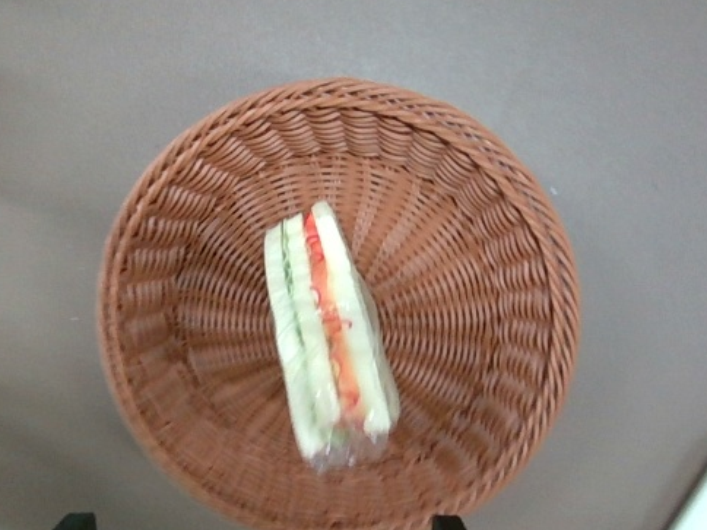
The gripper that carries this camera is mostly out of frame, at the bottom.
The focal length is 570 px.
The gap from the gripper tips to the sandwich at [327, 336] is around 14.6 centimeters.
Horizontally, the basket at [482, 424] is offset from the gripper to the right.
